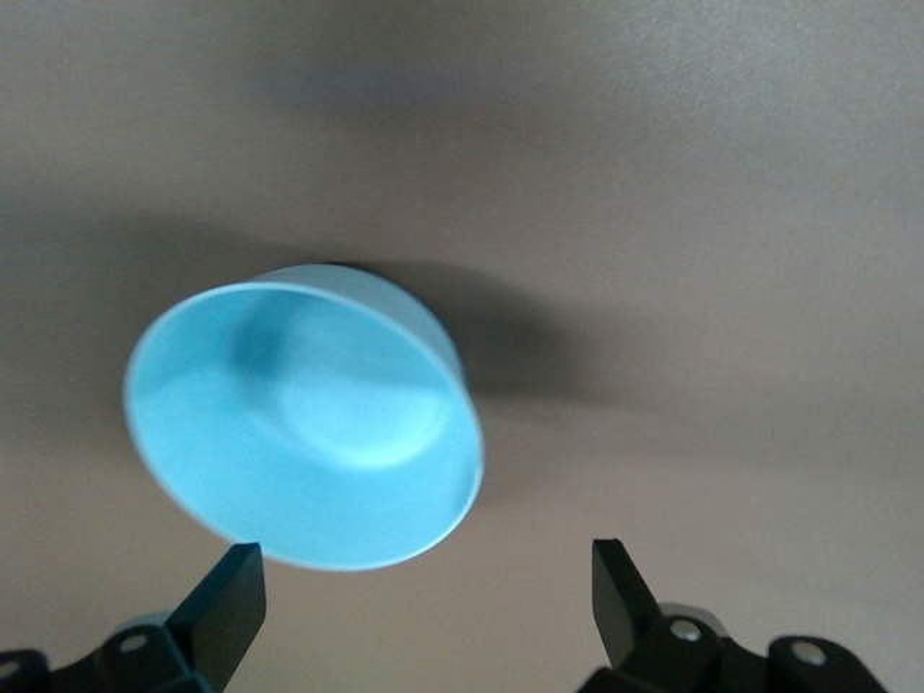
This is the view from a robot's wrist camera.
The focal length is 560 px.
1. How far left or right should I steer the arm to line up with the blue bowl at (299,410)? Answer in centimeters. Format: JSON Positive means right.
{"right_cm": -5.9}
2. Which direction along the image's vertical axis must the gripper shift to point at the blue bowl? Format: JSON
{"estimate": "up"}
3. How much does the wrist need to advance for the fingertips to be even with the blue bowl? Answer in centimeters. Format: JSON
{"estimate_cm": 7.6}
